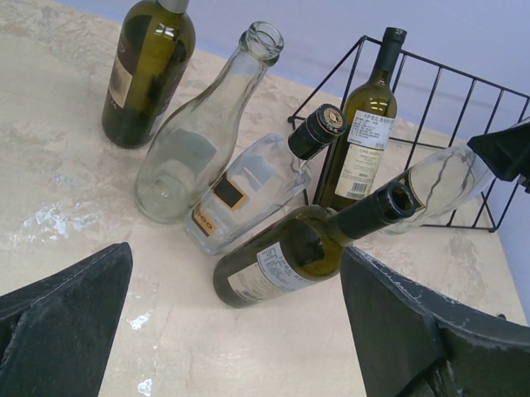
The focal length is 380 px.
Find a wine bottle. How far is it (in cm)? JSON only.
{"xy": [288, 258], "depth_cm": 34.8}
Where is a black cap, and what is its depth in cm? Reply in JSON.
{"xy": [321, 127], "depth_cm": 30.3}
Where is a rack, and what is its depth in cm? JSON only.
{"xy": [491, 226], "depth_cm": 84.2}
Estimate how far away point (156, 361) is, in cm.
42.4
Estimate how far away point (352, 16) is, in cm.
62.5
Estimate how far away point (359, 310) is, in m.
0.123
